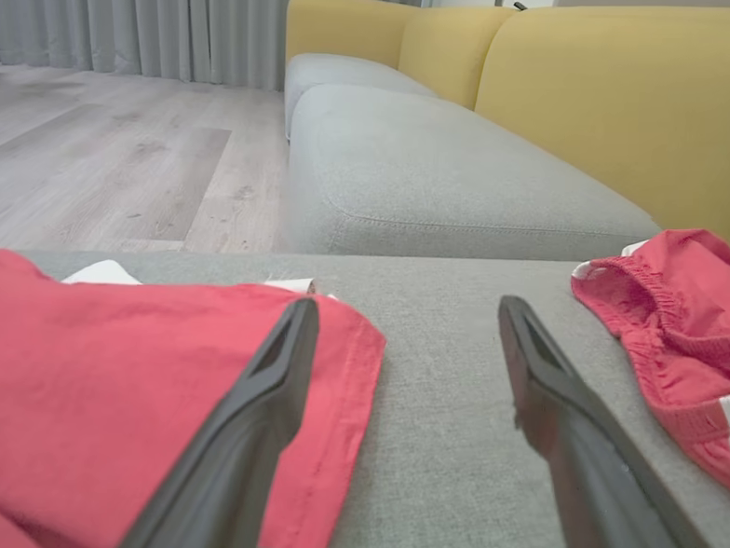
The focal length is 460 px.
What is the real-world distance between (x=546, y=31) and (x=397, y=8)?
5.275 ft

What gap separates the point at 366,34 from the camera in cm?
252.5

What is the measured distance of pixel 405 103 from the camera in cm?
115.3

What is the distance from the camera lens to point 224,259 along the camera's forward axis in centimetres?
35.5

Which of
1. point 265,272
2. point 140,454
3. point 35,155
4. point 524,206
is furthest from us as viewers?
point 35,155

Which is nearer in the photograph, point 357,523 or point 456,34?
point 357,523

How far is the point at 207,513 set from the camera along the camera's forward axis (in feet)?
0.203

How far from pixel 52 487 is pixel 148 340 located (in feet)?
0.220

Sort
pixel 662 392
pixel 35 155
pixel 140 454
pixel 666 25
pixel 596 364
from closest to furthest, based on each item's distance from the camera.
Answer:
pixel 140 454
pixel 662 392
pixel 596 364
pixel 666 25
pixel 35 155

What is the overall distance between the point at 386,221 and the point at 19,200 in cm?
116.9

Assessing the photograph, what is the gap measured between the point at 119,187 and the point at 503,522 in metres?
1.496

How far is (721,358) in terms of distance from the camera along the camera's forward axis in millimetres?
231

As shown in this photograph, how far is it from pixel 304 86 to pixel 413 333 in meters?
1.504

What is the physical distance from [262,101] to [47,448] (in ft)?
9.798

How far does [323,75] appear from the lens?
166.6 cm

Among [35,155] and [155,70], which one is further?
[155,70]

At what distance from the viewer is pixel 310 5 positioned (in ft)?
8.390

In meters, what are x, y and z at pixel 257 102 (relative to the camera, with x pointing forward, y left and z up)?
(2.794, 0.637, 1.026)

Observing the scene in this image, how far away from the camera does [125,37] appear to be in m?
3.047

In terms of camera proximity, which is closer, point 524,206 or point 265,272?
point 265,272

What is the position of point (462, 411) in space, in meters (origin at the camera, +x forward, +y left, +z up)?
(0.214, -0.047, -0.066)

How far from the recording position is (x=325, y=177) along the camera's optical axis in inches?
26.18

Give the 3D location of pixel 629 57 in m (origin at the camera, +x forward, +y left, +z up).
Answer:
(0.835, -0.516, 0.423)
